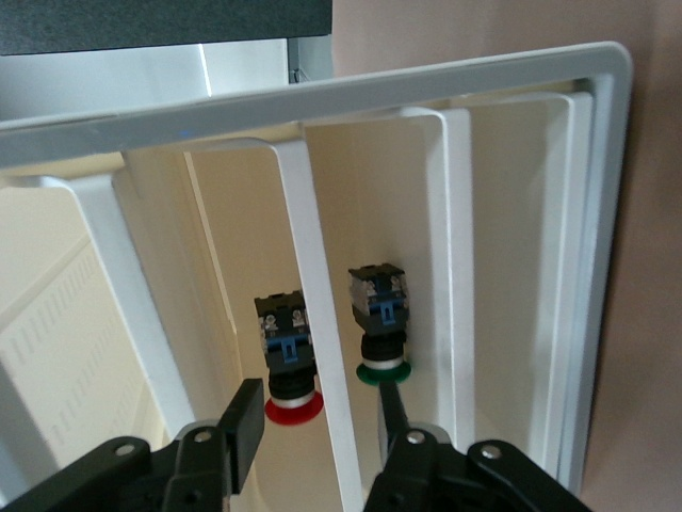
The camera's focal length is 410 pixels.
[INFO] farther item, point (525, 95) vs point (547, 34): Point (547, 34)
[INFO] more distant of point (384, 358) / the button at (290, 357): Point (384, 358)
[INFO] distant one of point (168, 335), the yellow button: No yellow button visible
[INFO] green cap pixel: (380, 325)
